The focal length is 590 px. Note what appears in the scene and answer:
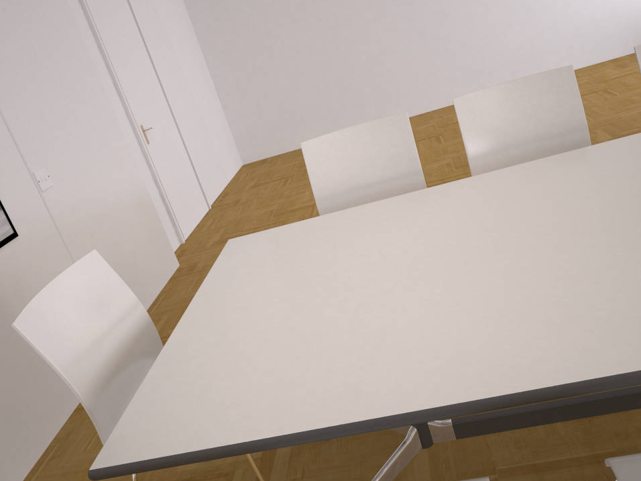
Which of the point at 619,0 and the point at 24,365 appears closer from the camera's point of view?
the point at 24,365

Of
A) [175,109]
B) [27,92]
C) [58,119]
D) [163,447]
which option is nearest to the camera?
[163,447]

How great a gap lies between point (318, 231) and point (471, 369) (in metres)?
1.03

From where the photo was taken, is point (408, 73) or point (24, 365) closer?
point (24, 365)

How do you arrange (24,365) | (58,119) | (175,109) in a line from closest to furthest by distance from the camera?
(24,365)
(58,119)
(175,109)

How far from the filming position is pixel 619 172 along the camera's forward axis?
69.3 inches

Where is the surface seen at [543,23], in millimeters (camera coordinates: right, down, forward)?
(2365, -2306, 6291)

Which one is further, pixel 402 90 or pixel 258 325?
pixel 402 90

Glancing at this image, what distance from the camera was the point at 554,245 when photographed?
58.1 inches

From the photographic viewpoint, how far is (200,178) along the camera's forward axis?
5757 millimetres

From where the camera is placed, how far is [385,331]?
1349mm

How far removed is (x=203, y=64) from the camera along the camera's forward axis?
669 centimetres

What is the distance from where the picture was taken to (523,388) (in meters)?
1.04

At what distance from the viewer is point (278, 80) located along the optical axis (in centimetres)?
678

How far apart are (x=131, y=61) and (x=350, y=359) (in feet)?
14.0

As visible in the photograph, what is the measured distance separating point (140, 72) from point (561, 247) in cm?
433

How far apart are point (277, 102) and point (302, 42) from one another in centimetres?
73

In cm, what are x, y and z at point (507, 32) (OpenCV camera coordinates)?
(201, -223, 636)

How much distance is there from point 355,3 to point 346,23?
0.22 metres

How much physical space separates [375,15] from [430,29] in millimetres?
623

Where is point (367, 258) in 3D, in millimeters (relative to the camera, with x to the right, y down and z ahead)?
(136, 53, 1746)

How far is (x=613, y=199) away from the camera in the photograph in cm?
161

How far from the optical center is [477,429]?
180cm
